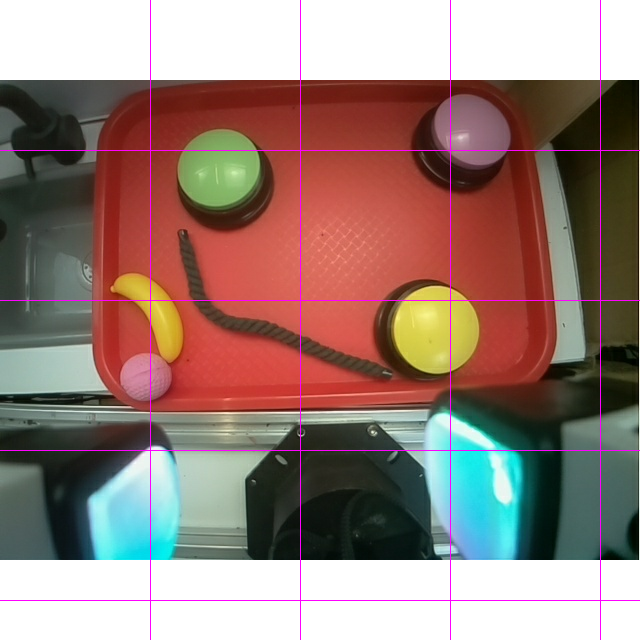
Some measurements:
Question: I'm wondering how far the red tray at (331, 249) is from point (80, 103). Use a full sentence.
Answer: The straight-line distance between point (80, 103) and the red tray at (331, 249) is 28.6cm.

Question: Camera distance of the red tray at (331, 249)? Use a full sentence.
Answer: From the viewpoint of this photo, the red tray at (331, 249) is 29.7cm away.

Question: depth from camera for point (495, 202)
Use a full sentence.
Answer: The distance from the camera to point (495, 202) is 30.2cm.

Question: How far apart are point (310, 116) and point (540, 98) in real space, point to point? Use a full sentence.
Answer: Going straight from point (310, 116) to point (540, 98) covers 21.3cm.

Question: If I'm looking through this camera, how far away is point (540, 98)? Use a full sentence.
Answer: Point (540, 98) has a depth from the camera of 27.0cm.

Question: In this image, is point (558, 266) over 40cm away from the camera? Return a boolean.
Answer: False

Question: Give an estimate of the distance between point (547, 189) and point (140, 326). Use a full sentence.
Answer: distance from point (547, 189) to point (140, 326) is roughly 40.8cm

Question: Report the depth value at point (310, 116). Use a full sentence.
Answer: Along the camera's viewing axis, point (310, 116) is 30.7cm out.

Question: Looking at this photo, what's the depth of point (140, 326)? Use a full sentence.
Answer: Point (140, 326) lies at roughly 28.9cm from the camera.

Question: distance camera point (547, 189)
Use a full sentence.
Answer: The z-distance from the camera to point (547, 189) is 30.5cm.

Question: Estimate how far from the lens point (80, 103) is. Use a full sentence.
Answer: The depth of point (80, 103) is 29.4cm.

